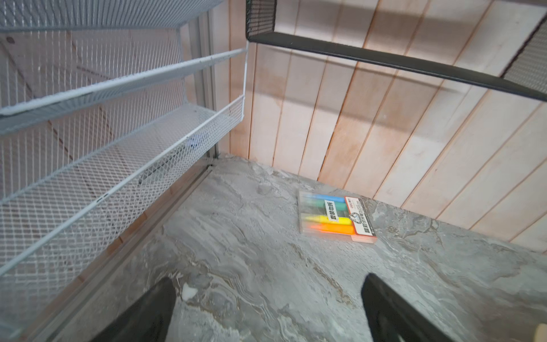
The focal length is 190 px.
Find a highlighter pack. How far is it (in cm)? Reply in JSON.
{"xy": [333, 216], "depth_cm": 35.4}
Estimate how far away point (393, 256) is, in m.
0.328
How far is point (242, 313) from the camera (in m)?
0.245
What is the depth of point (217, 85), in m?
0.408
